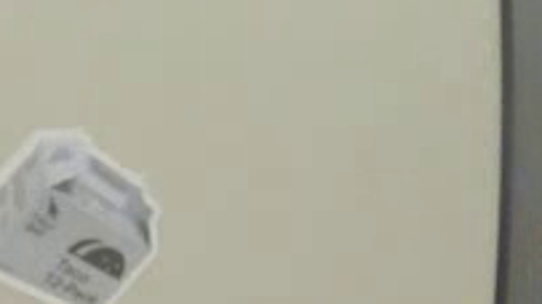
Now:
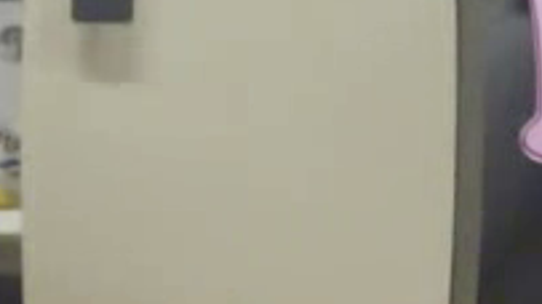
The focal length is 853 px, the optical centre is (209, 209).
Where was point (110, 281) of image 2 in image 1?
out of view
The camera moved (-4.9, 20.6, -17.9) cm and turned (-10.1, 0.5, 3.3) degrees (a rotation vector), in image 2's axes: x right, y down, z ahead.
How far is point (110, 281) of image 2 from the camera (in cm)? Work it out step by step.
In image 1: out of view, so can't triangulate
Depth by eye ~ 47.5 cm
